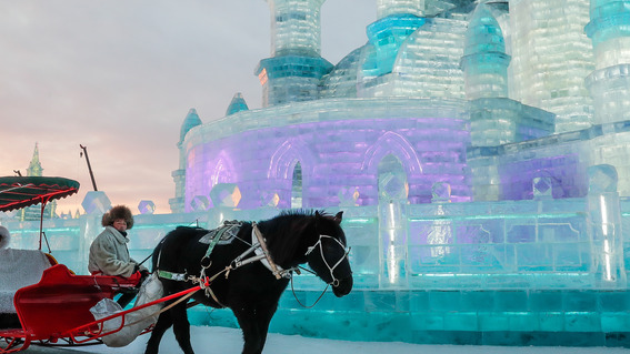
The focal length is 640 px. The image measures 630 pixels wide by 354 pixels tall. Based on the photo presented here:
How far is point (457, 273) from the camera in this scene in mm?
8887

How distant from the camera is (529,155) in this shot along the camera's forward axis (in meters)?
15.9

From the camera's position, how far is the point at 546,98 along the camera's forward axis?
1962 centimetres

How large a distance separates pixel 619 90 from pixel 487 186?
3.96 meters

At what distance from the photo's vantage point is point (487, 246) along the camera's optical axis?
8.87 meters

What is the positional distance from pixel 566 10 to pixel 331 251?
16771 mm

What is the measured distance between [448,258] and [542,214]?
164cm

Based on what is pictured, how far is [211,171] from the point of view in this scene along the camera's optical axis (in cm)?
2008

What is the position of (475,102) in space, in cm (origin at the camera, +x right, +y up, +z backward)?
(437, 203, -1736)

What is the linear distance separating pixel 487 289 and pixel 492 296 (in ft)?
0.38

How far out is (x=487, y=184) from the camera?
1673cm

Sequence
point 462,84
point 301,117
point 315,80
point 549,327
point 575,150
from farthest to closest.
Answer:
point 315,80, point 462,84, point 301,117, point 575,150, point 549,327

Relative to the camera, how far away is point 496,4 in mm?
23896

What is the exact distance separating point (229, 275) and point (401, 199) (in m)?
4.33

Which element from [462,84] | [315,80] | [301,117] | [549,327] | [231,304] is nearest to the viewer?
[231,304]

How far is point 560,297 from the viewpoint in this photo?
322 inches

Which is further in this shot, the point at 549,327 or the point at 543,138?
the point at 543,138

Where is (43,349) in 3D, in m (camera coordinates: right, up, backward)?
(-3.20, -2.03, -7.77)

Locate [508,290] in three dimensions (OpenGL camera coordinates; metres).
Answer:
(2.49, -1.46, -8.35)

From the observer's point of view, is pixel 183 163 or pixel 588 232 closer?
pixel 588 232

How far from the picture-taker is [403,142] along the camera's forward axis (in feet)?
57.1

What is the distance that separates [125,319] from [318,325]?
144 inches

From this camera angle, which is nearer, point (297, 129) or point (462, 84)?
point (297, 129)
